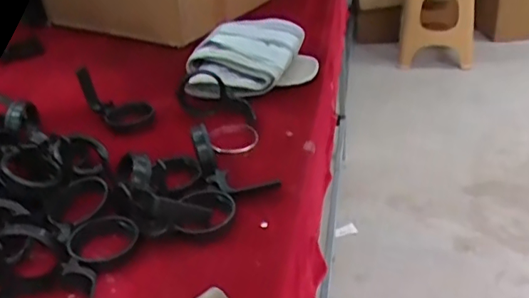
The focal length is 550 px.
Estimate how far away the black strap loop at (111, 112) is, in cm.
82.4
